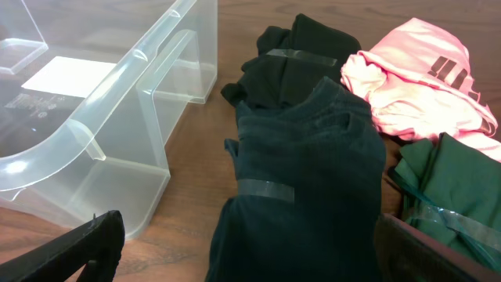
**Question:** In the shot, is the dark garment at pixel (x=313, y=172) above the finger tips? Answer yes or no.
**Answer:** Yes

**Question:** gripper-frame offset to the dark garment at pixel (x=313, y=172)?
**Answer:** Right by 53 mm; down by 39 mm; forward by 106 mm

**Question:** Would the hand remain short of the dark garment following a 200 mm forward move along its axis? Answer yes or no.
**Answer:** No

